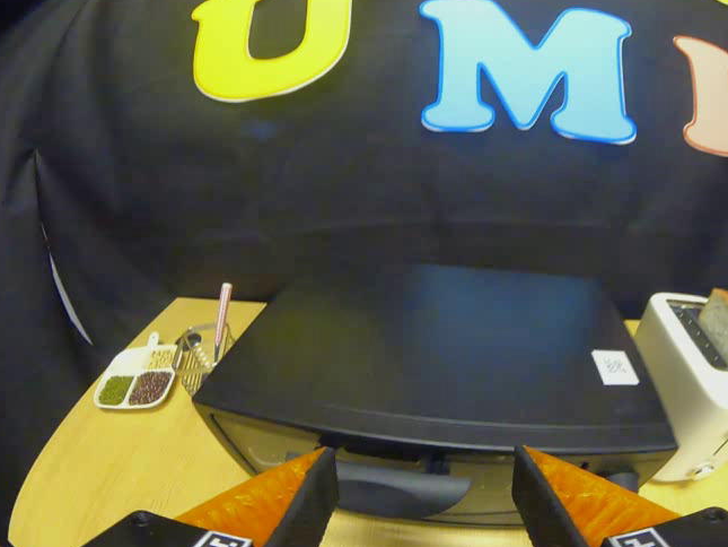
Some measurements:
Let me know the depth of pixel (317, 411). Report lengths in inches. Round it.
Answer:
8 inches
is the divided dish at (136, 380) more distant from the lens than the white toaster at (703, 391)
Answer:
yes
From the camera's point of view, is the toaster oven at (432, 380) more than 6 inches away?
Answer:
yes
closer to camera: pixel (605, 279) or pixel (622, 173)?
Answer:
pixel (622, 173)
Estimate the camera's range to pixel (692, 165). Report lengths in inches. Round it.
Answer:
18 inches
